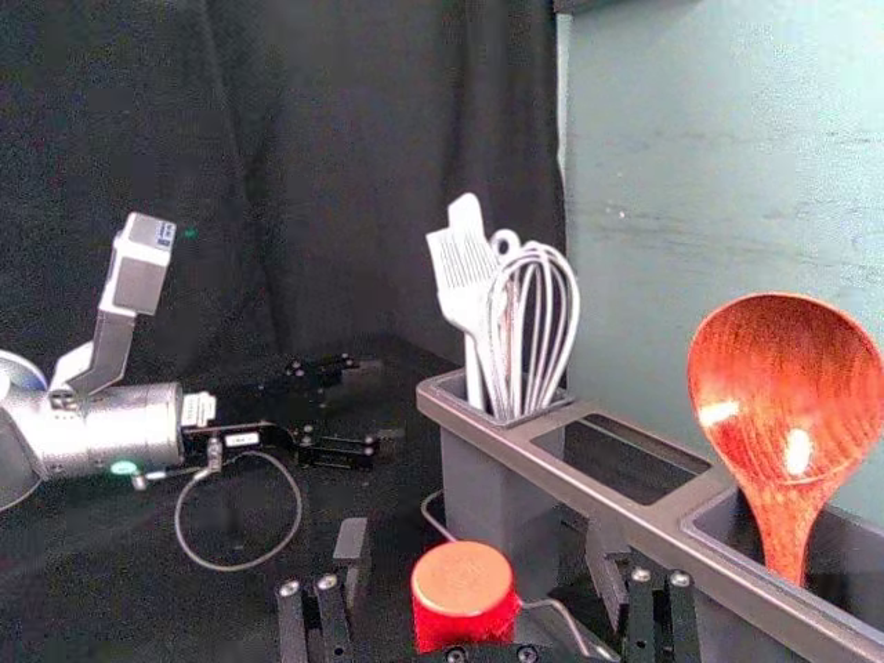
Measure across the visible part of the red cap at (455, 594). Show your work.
Physical size: about 2.9 cm
Edges: (412, 601), (516, 586)
Size in pixels = sqrt((516 - 412)^2 + (601 - 586)^2) = 105 px
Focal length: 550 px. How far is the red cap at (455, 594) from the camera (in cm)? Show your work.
Depth = focal length * physical size / size in pixels = 550 * 2.9 / 105 = 15.2 cm
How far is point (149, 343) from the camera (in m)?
0.748
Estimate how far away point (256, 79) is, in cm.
71.1
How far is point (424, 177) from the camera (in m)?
0.849
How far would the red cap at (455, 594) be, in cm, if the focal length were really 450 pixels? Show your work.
Depth = focal length * physical size / size in pixels = 450 * 2.9 / 105 = 12.4 cm
